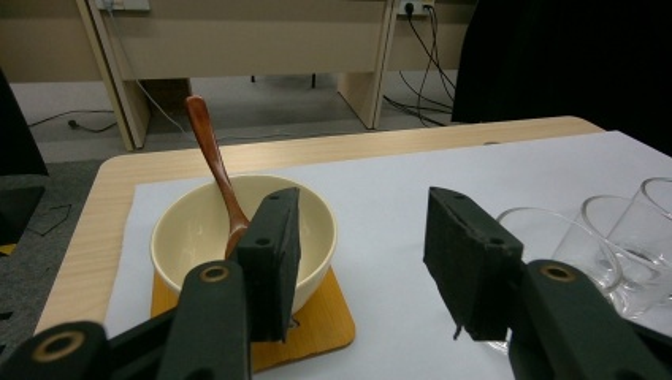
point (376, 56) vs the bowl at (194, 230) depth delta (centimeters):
143
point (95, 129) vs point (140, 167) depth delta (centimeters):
129
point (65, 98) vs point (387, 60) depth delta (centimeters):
26
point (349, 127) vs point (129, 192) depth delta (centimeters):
155
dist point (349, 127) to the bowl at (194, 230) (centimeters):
173
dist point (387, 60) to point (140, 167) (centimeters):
149
